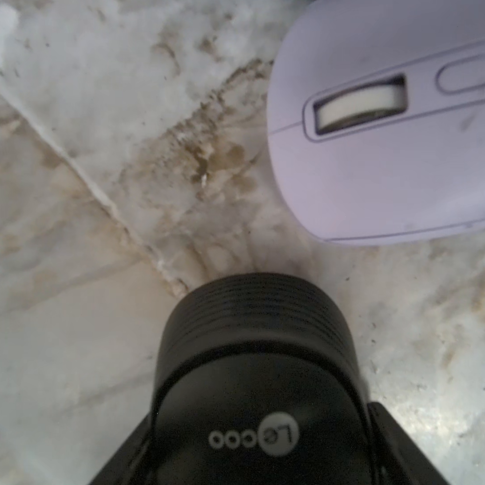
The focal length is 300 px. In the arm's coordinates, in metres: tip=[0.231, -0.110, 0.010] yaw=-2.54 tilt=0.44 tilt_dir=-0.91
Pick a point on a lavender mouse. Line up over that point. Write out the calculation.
Lavender mouse: pixel (438, 114)
Where the gripper would land: (260, 422)
Error right in the picture ≈ 0.036 m
Error up in the picture ≈ 0.077 m
Picture right, in the arm's axes = (cos(yaw), sin(yaw)) = (cos(-2.54), sin(-2.54)) = (-0.824, -0.566)
Picture up, in the arm's axes = (-sin(yaw), cos(yaw)) = (0.566, -0.824)
Move = error right * picture right + error up * picture up = 0.036 * (-0.824, -0.566) + 0.077 * (0.566, -0.824) = (0.014, -0.084) m
Goal = tip + move = (0.231, -0.110) + (0.014, -0.084) = (0.245, -0.194) m
Length of the move = sqrt(0.014^2 + (-0.084)^2) = 0.085 m
Lined up before the move (within 0.02 m)? 0.085 >= 0.02, so no
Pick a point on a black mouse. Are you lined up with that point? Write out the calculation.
Black mouse: pixel (254, 368)
Where the gripper would land: (260, 422)
Error right in the picture ≈ -0.001 m
Error up in the picture ≈ 0.027 m
Picture right, in the arm's axes = (cos(yaw), sin(yaw)) = (cos(-2.54), sin(-2.54)) = (-0.824, -0.566)
Picture up, in the arm's axes = (-sin(yaw), cos(yaw)) = (0.566, -0.824)
Move = error right * picture right + error up * picture up = -0.001 * (-0.824, -0.566) + 0.027 * (0.566, -0.824) = (0.016, -0.022) m
Goal = tip + move = (0.231, -0.110) + (0.016, -0.022) = (0.247, -0.132) m
Length of the move = sqrt(0.016^2 + (-0.022)^2) = 0.027 m
Lined up (within 0.02 m)? 0.027 >= 0.02, so no
